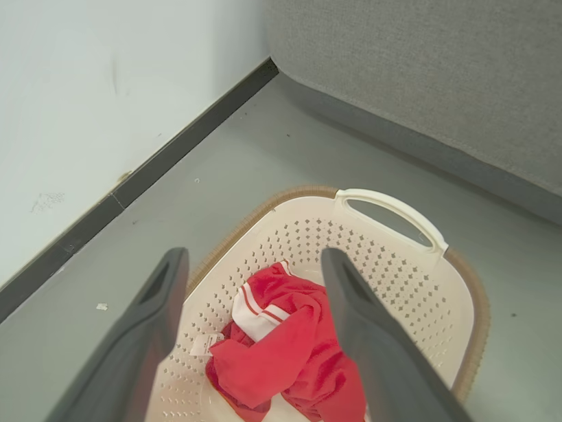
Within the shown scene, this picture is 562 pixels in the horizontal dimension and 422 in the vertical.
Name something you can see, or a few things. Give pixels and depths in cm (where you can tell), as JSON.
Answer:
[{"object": "tag", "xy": [203, 345]}, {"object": "basket", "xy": [413, 296], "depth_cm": 34.8}]

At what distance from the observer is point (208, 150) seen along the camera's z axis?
62.4cm

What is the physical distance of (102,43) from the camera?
0.39 m

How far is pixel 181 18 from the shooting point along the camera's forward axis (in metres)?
0.46

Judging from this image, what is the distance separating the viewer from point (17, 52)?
0.33 meters

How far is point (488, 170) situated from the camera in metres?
0.39

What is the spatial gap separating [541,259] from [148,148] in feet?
1.99

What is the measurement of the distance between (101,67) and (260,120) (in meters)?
0.31

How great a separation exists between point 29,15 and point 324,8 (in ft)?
1.04

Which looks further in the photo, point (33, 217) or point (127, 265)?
point (127, 265)

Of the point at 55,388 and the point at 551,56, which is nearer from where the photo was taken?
the point at 551,56

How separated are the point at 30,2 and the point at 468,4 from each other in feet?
1.38

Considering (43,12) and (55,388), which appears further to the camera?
(55,388)

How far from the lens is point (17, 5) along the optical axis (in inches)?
12.08

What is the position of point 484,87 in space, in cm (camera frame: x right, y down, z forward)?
(19.9, -12.0, 33.4)

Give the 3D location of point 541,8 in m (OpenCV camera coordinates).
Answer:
(0.214, -0.166, 0.276)

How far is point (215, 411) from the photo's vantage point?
1.279 feet

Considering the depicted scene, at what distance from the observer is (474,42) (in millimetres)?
315
